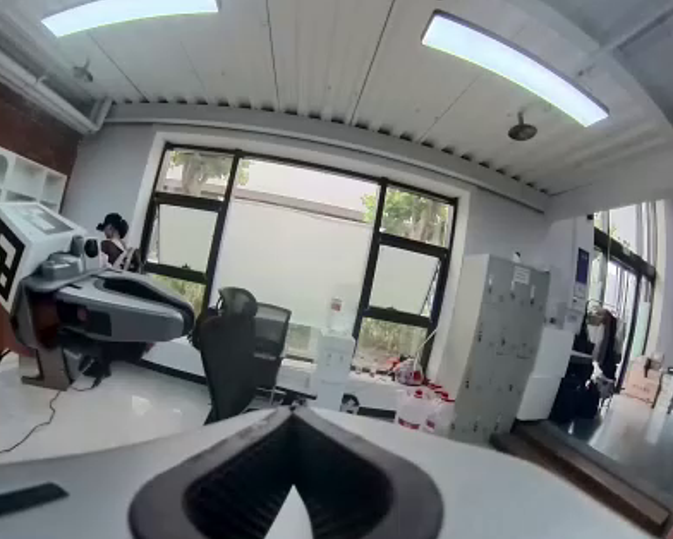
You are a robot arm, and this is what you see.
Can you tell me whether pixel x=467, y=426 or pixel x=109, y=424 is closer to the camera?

pixel x=109, y=424

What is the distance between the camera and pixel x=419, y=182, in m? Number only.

2.99

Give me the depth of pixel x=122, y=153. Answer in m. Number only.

2.31

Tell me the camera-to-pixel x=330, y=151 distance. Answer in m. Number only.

2.67

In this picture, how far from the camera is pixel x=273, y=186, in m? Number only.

2.91

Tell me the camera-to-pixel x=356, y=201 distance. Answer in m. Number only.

3.05

